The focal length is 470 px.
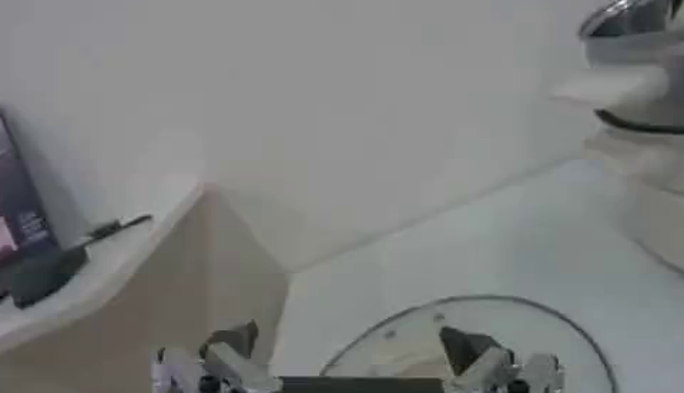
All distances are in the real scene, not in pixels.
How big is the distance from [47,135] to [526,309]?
71.1 cm

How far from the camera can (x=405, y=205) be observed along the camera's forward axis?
74.8cm

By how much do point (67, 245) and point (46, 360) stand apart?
0.817 feet

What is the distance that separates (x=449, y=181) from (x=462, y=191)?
0.027 m

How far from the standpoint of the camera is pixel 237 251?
0.778 meters

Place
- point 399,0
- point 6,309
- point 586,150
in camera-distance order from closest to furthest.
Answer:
point 586,150
point 6,309
point 399,0

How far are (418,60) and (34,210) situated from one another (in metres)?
0.606

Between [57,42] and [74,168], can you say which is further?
[74,168]

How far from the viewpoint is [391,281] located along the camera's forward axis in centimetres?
62.9

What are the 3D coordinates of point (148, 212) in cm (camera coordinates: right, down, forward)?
(-27.6, 2.4, 66.2)

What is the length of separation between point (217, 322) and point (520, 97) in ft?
2.023

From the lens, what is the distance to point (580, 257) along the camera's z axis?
19.80 inches

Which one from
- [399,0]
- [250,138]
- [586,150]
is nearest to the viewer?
[586,150]

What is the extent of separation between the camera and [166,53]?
0.671 metres

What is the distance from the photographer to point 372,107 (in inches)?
27.41

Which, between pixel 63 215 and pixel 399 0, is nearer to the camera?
pixel 399 0

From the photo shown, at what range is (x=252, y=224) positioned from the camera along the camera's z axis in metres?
0.762

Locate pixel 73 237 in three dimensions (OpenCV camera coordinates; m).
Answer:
(-0.446, 0.067, 0.760)

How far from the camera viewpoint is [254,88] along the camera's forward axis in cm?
68.8

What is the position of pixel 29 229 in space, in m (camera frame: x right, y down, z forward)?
(-0.471, 0.050, 0.688)

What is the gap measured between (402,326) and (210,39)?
0.468 metres

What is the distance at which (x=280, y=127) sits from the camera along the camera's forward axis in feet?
2.319

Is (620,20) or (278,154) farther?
(278,154)
